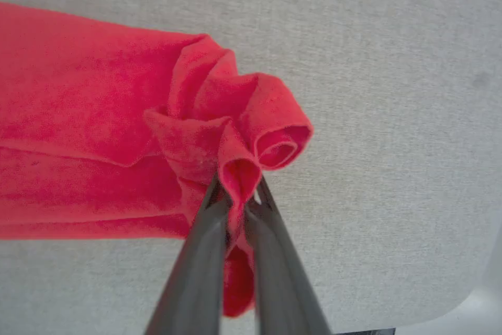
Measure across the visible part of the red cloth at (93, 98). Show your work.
Physical size ≈ 12.8 cm
Opposite edges: (62, 238), (111, 23)
Size in the image = sqrt((111 - 62)^2 + (238 - 23)^2) = 221 px
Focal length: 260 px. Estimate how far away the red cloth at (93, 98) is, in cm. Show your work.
Depth = focal length * physical size / size in the image = 260 * 12.8 / 221 = 15.1 cm
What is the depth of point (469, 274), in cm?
22.2
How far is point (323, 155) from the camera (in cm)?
18.1
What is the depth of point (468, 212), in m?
0.211
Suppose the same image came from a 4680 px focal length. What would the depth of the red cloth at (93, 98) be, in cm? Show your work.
Depth = focal length * physical size / size in the image = 4680 * 12.8 / 221 = 271.1 cm
